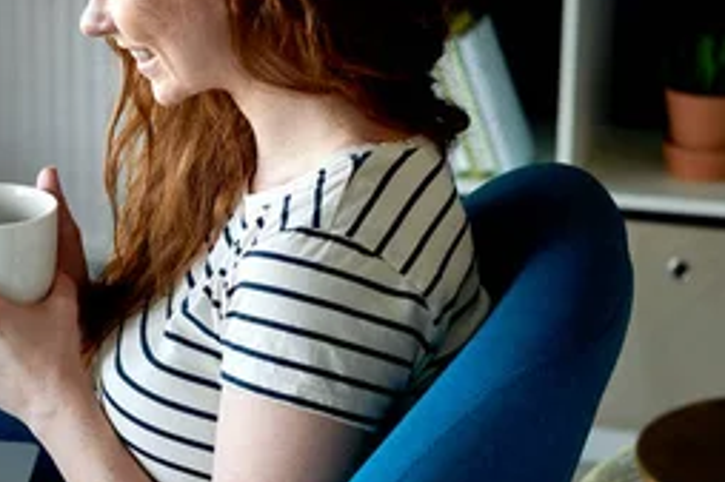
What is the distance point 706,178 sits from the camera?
318cm

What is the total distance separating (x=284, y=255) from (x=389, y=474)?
0.61 feet

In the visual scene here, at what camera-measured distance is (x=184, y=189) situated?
1710 mm

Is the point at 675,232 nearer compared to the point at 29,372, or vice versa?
the point at 29,372

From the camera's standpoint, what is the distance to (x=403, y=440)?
135 cm

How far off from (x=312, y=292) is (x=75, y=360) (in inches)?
8.4

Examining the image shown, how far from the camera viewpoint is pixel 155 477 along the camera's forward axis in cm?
157

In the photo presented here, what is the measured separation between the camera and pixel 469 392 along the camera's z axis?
1352 millimetres

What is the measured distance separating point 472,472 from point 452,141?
372 millimetres

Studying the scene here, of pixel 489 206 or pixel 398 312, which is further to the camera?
pixel 489 206

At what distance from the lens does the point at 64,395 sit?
1518mm

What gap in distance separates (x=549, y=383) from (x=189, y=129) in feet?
1.54

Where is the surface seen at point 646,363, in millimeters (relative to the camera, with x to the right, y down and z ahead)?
(411, 178, 3172)

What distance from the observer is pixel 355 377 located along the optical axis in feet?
4.67

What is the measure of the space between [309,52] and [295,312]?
20 cm

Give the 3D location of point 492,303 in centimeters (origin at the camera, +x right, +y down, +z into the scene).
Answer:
(10, 5, 163)

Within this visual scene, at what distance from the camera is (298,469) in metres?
1.42

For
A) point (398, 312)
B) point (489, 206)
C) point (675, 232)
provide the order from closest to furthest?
1. point (398, 312)
2. point (489, 206)
3. point (675, 232)

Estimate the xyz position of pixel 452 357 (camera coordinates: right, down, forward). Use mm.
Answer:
(63, 82, 1523)

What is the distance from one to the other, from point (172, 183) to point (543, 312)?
40 cm

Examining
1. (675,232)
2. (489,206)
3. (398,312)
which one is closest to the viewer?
(398,312)

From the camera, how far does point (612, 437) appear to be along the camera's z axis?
3226 mm
